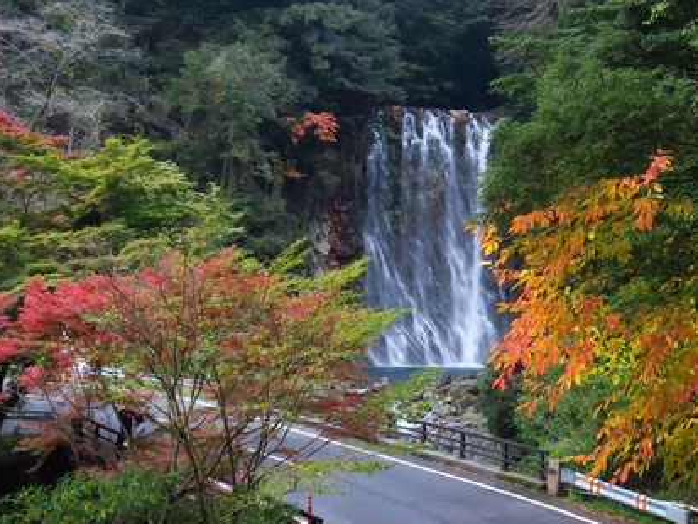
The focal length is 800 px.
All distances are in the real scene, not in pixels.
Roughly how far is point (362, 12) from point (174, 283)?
1061 inches

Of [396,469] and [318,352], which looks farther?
[396,469]

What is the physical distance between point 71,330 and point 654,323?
6.45 metres

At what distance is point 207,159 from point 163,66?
5.24 metres

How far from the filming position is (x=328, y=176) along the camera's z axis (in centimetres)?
3235

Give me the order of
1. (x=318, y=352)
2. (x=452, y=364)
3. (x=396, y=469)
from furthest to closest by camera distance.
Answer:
(x=452, y=364), (x=396, y=469), (x=318, y=352)

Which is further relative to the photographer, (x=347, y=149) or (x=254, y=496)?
(x=347, y=149)

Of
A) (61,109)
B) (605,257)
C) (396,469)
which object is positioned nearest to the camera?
(605,257)

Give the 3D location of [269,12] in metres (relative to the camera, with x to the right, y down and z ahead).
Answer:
(-3.15, -9.92, 31.42)

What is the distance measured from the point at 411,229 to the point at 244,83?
10432mm

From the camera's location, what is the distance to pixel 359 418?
350 inches

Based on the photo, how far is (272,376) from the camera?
26.1 feet

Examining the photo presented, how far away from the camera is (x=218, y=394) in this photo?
7.94 metres

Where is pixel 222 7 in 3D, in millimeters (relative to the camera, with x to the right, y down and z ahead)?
(-5249, -10548, 32813)

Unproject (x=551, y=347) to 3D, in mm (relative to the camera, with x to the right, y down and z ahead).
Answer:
(1327, 557, 5181)

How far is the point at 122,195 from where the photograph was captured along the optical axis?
1358 centimetres

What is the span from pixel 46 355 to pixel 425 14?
1242 inches

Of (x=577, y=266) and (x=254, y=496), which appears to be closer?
(x=577, y=266)

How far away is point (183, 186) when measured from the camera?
14738 mm

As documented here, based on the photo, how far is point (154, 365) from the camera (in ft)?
26.0

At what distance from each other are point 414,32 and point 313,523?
103 ft

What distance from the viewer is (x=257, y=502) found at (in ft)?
29.3

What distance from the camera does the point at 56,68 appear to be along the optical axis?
24.7 m
